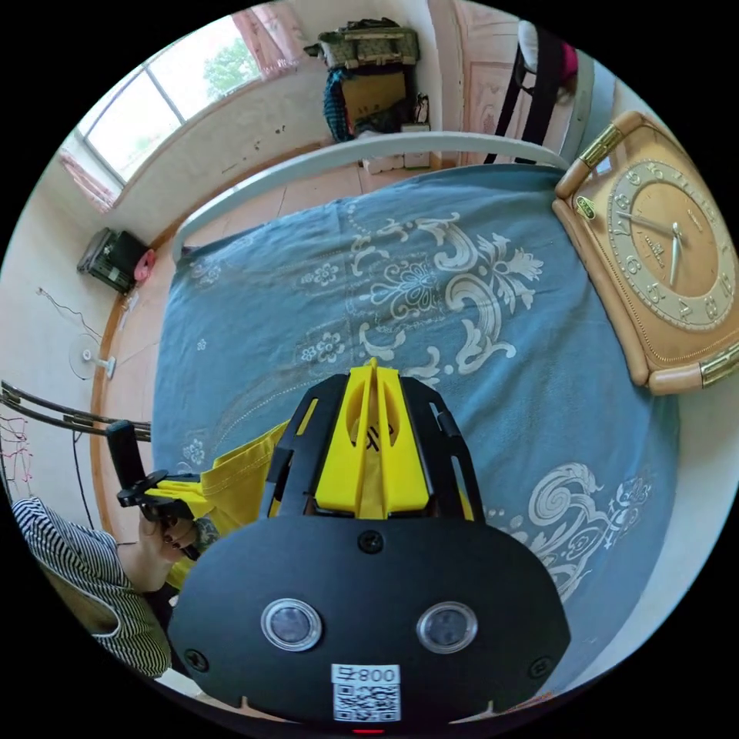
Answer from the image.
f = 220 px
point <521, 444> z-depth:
26.2 centimeters
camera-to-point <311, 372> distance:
34.8 centimeters
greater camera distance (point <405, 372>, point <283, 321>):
point <283, 321>
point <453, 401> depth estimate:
29.9 centimeters
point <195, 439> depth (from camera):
35.4 centimeters
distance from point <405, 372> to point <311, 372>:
15.3 centimeters
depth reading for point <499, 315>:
31.2 centimeters
